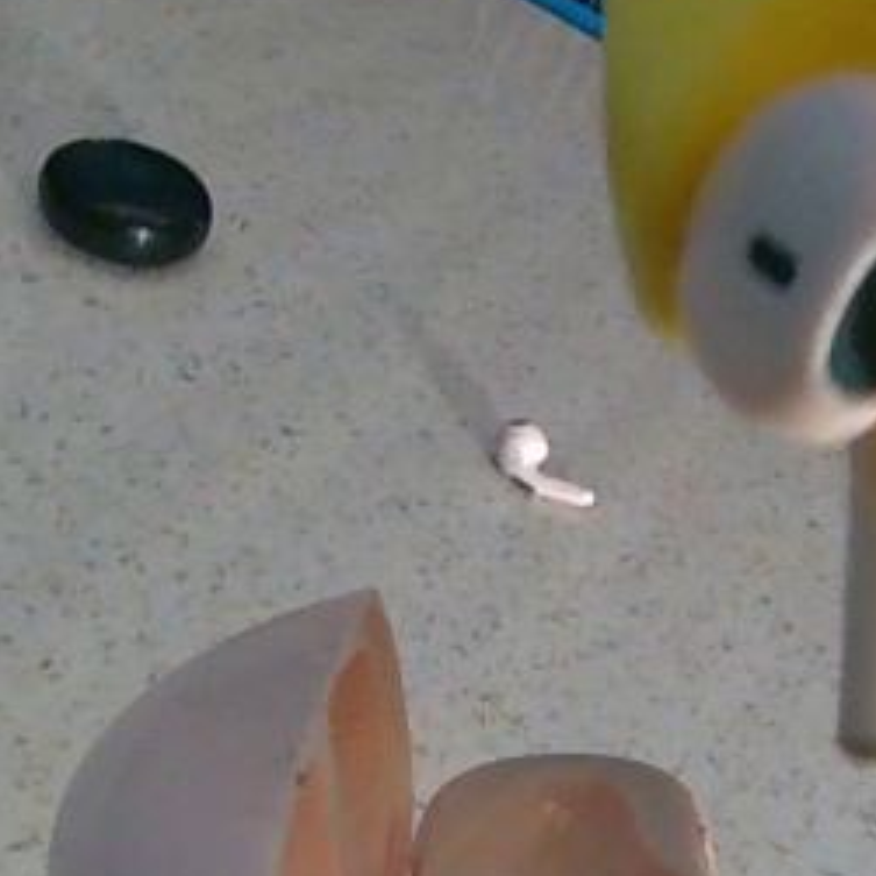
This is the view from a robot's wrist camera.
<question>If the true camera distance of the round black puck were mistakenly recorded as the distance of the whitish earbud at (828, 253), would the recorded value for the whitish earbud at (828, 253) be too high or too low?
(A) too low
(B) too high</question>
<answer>B</answer>
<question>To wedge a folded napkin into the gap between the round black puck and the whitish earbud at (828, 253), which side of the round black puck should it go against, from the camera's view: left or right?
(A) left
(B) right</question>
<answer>B</answer>
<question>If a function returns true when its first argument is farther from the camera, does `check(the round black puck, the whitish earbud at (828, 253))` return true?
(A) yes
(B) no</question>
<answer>A</answer>
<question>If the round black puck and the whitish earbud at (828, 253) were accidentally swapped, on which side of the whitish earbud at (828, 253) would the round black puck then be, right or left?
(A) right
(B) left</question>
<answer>A</answer>
